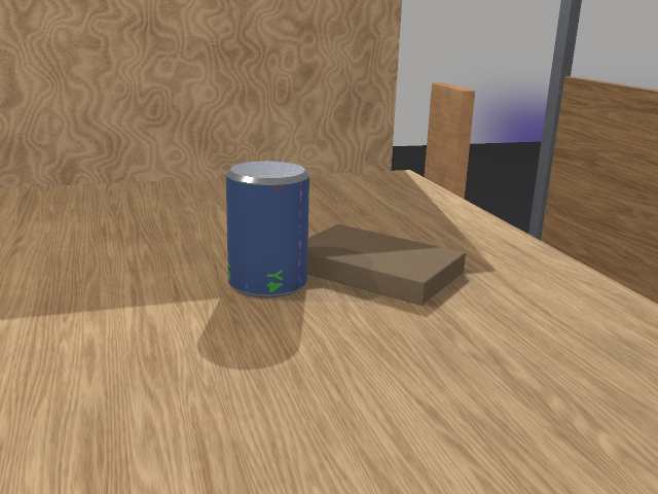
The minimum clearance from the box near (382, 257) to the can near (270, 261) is 0.4 centimeters.
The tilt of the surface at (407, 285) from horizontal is 89°.
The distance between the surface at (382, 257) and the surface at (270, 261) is 11.8 centimeters.
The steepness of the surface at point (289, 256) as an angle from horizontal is 90°.
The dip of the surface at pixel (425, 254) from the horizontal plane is 0°.
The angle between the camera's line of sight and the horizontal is 20°.
